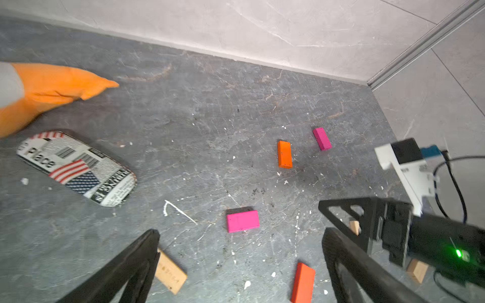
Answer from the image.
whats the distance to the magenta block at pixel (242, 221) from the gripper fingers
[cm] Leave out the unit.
23.2

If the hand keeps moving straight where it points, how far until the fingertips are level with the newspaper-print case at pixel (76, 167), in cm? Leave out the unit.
14.9

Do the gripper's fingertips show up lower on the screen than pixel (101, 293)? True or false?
false

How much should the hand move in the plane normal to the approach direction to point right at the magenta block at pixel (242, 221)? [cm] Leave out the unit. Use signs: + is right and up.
[0.2, -17.1]

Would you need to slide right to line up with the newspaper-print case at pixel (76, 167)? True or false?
false

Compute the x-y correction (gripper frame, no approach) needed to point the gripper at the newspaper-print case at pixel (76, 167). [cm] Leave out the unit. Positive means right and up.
[-24.7, -5.5]

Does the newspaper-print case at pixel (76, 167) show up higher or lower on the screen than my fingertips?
higher

